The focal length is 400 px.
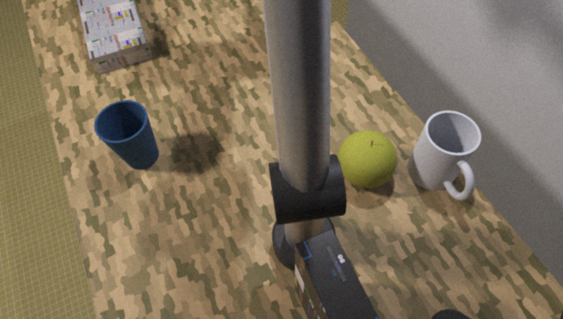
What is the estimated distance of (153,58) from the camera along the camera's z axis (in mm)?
686

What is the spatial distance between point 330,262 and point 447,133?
0.963 feet

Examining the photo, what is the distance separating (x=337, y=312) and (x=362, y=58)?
470mm

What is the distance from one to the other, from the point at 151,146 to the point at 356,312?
1.179 feet

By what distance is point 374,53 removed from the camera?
1.241 meters

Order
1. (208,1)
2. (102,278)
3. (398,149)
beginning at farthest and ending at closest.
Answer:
(208,1)
(398,149)
(102,278)

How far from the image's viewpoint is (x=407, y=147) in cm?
57.9

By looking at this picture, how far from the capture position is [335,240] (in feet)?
1.120

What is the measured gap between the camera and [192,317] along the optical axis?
0.469 meters

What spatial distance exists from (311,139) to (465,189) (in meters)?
0.259

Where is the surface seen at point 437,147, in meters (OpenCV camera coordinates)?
(0.183, -0.014, 0.472)

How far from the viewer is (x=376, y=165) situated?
19.43 inches

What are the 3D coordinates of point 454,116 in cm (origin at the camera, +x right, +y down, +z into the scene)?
(21.6, -5.4, 50.1)

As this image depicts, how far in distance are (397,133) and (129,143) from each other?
1.227 ft

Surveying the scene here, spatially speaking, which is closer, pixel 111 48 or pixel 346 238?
pixel 346 238

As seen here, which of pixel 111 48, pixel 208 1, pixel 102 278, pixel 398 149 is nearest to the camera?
pixel 102 278

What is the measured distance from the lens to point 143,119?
54.6 centimetres

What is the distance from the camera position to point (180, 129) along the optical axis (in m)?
0.608

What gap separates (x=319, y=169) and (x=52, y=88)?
53.4cm

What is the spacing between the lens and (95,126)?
509mm

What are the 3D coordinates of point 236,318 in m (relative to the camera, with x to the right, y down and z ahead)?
(-0.053, 0.185, 0.467)

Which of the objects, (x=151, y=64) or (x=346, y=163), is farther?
(x=151, y=64)
